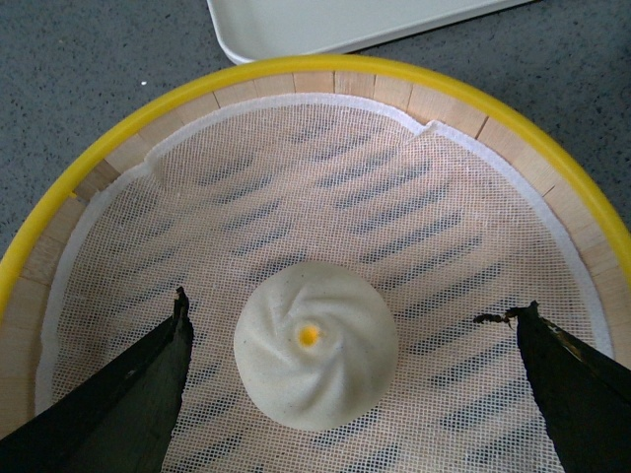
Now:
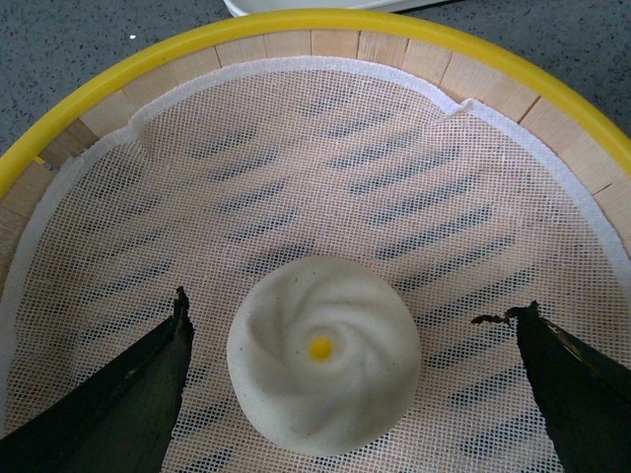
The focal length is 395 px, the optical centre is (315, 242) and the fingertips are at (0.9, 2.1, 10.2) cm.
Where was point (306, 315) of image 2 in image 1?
[296, 310]
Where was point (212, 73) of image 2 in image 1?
[212, 113]
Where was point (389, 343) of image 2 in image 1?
[367, 329]
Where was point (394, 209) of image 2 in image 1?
[375, 219]
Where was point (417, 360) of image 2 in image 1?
[394, 344]
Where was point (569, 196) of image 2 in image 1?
[524, 199]
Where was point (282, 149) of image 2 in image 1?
[275, 173]
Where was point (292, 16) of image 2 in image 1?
[276, 63]
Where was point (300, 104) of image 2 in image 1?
[289, 134]
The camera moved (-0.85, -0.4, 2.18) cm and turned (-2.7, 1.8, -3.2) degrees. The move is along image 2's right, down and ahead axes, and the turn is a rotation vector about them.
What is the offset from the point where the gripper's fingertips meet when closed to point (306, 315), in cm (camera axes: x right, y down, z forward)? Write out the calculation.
In image 1: (296, 310)
Lens distortion: small
Without the rotation = (296, 310) rotated by (2.7, -1.8, 3.2) degrees = (280, 290)
Disparity in x = 280 − 306 = -26 px
Pixels from centre = 280 − 315 = -35 px
Depth = (focal length × move right − pixels from centre × move ahead) / disparity = (395 × (-0.85) − (-35) × 2.18) / (-26) = (-335.75 − (-76.3)) / (-26) = -259.45 / (-26) = 10.0 cm
Right of the camera = (x − centre x) × depth / focal length = (306 − 315) × 10.0 / 395 = -0.2 cm
Down from the camera = (y − centre y) × depth / focal length = (315 − 242) × 10.0 / 395 = 1.8 cm
Offset = (right, down, depth) − fingertips = (-0.2, 1.8, 10.0) − (0.9, 2.1, 10.2) = (-1.1, -0.3, -0.2) cm
Would closing now pinch that exact spot? yes
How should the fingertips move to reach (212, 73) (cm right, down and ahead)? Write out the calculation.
In image 1: (212, 113)
Lens distortion: small, but there's too little parallax to triangulate reliably
Estimated depth ≈ 14.1 cm
Right of the camera = (x − centre x) × depth / focal length = (212 − 315) × 14.1 / 395 = -3.7 cm
Down from the camera = (y − centre y) × depth / focal length = (73 − 242) × 14.1 / 395 = -6.0 cm
Offset = (right, down, depth) − fingertips = (-3.7, -6.0, 14.1) − (0.9, 2.1, 10.2) = (-4.6, -8.1, 3.9) cm
Would closing now pinch that exact spot? no
